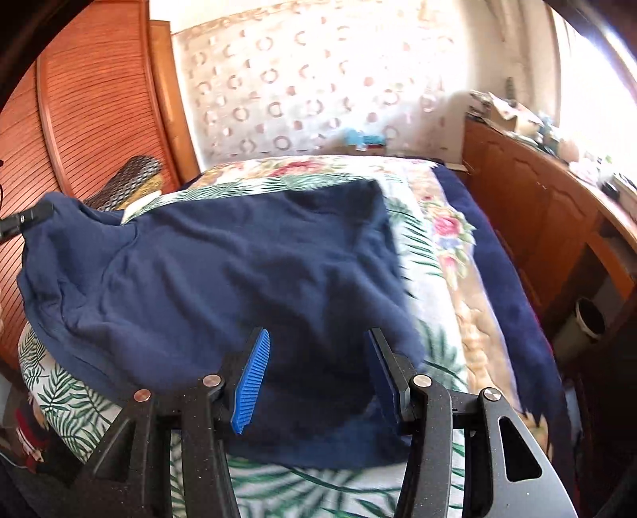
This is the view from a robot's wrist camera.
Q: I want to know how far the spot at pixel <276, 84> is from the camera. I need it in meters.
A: 1.574 m
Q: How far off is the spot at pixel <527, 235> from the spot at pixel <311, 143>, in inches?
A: 67.2 in
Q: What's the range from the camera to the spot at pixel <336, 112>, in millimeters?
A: 1685 mm
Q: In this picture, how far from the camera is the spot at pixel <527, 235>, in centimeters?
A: 96.7 cm
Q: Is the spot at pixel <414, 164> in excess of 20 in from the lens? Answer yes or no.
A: yes
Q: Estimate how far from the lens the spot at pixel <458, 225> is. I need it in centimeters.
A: 76.3 cm
